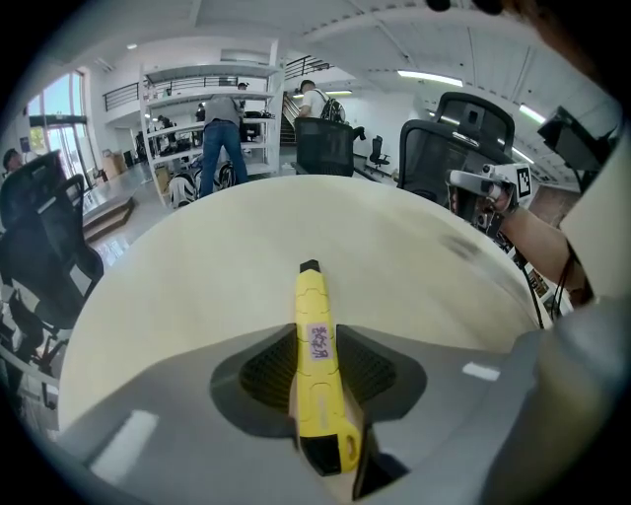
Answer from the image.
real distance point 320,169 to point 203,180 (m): 1.34
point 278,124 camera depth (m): 2.19
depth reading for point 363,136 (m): 4.16
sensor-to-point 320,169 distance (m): 1.04
